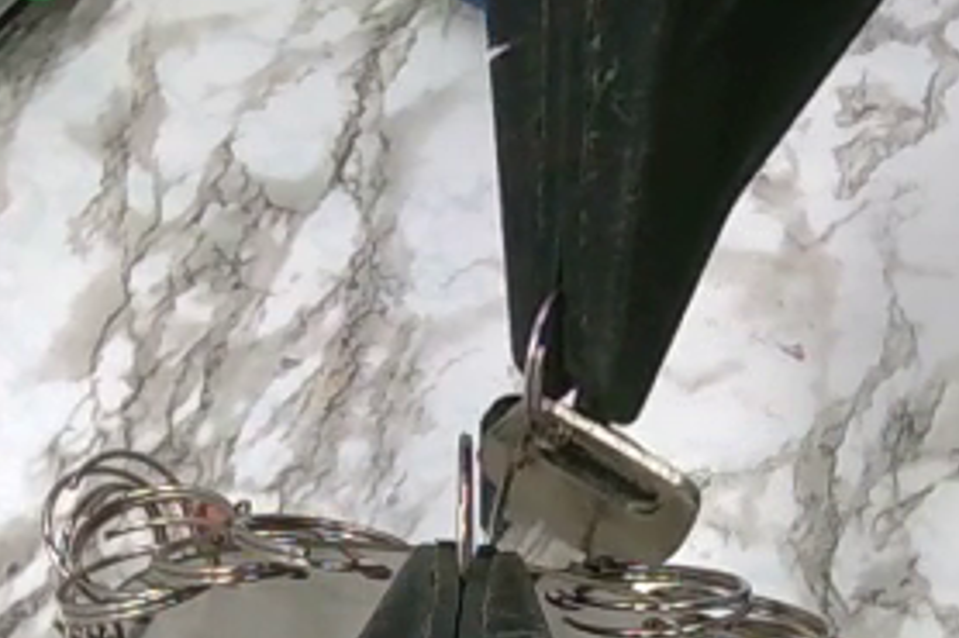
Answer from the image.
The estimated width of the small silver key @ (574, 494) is 2.5 cm.
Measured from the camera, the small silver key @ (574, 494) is 14.9 cm away.
